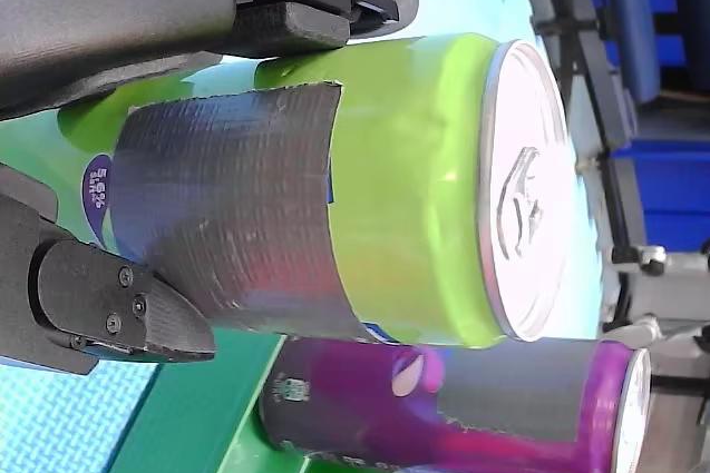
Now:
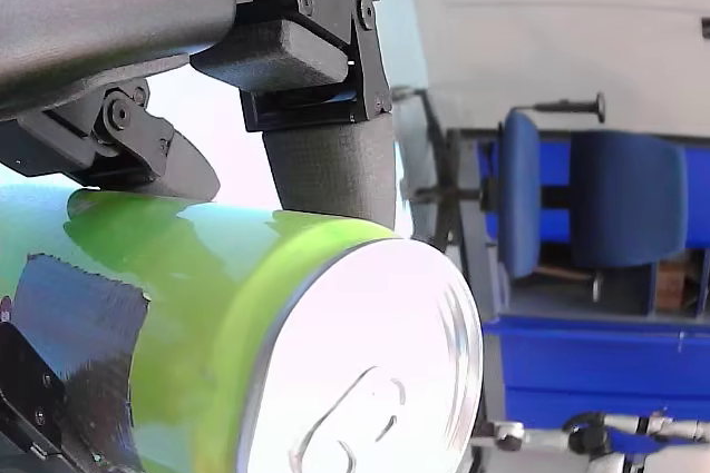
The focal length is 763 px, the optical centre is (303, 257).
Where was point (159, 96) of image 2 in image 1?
out of view
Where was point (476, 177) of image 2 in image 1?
[590, 8]
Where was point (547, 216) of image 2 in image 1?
[662, 42]
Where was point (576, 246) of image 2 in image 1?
[693, 70]
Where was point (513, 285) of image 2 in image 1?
[639, 111]
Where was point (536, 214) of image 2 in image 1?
[652, 40]
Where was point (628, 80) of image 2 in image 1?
out of view
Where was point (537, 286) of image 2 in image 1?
[662, 110]
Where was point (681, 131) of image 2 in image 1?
out of view
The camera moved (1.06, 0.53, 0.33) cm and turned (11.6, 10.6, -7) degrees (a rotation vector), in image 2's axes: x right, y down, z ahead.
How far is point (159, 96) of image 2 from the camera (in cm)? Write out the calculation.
Match in image 1: out of view, so can't triangulate
Depth ≈ 31.2 cm
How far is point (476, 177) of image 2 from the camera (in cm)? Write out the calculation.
Match in image 1: (590, 8)
Lens distortion: too large to triangulate
Depth ≈ 236.5 cm
